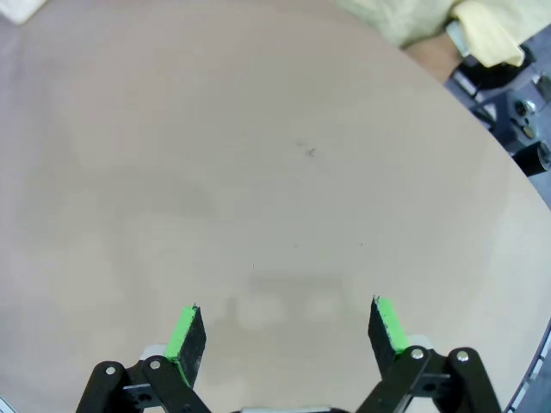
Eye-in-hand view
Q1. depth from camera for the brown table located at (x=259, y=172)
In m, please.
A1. roughly 0.263 meters

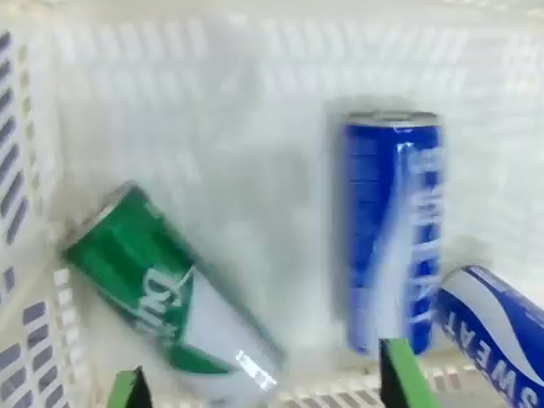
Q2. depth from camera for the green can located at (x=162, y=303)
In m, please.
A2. roughly 0.234 meters

